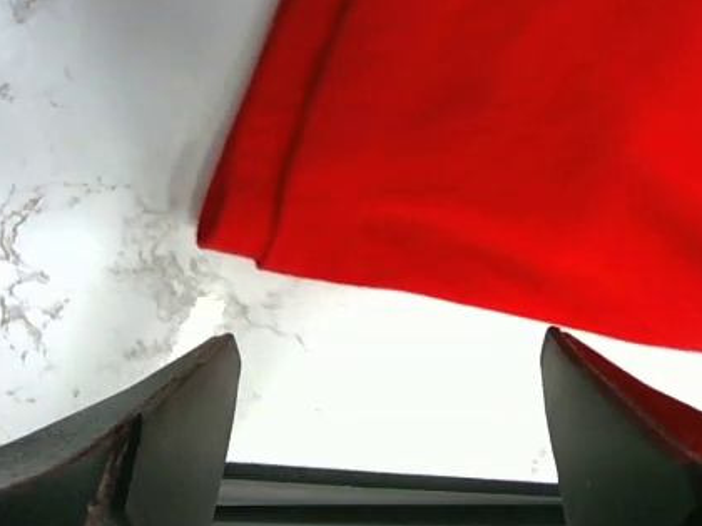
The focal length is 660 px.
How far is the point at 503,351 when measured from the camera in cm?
24.6

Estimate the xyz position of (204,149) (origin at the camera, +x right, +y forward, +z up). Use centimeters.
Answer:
(-3.7, 16.8, 2.9)

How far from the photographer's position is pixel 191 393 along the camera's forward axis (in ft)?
0.381

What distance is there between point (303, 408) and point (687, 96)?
0.164m

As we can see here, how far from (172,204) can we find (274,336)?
0.193ft

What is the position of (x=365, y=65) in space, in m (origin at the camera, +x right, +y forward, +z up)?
(0.004, 0.160, 0.048)

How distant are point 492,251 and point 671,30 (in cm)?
8.1

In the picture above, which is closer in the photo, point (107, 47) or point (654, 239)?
point (107, 47)

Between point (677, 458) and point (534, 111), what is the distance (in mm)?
122

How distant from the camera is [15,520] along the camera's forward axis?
0.212 ft

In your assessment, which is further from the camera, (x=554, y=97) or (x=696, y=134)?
(x=696, y=134)

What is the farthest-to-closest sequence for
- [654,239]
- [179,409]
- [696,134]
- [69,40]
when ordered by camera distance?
[654,239] > [696,134] > [69,40] > [179,409]

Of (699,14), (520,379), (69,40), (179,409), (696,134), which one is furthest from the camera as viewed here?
(520,379)

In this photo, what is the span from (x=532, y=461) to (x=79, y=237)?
224mm

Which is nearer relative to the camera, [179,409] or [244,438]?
[179,409]

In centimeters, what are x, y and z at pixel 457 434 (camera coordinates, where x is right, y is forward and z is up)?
(4.5, 27.3, -7.2)

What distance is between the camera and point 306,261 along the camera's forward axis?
188mm

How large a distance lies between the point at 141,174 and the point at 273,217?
0.114ft

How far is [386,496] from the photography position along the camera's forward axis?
292mm

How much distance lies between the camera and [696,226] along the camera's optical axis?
223mm

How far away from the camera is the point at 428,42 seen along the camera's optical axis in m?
0.160

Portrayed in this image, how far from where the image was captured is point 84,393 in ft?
0.687

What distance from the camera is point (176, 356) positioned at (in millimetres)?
209
